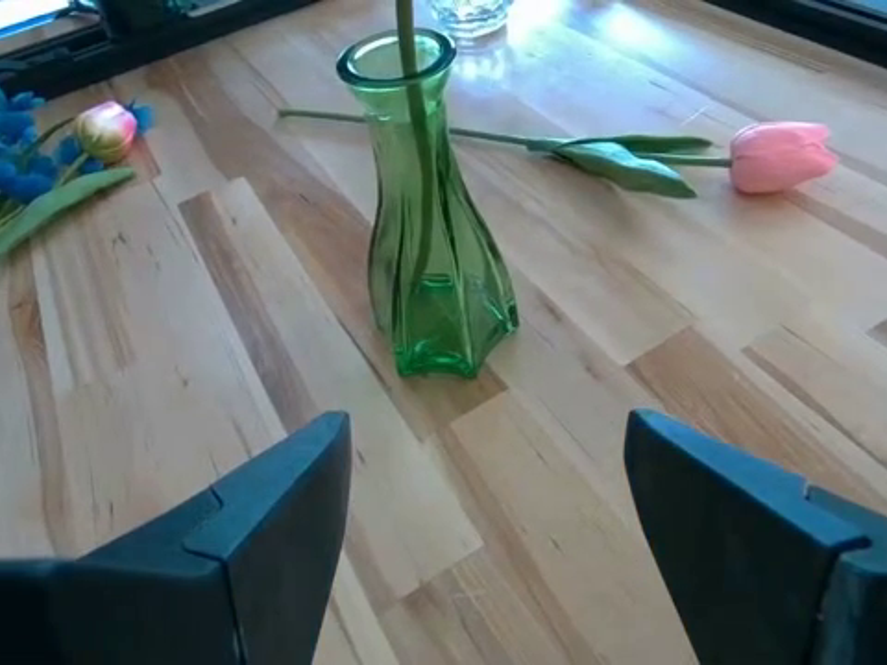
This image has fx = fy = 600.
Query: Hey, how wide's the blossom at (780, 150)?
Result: 3 cm
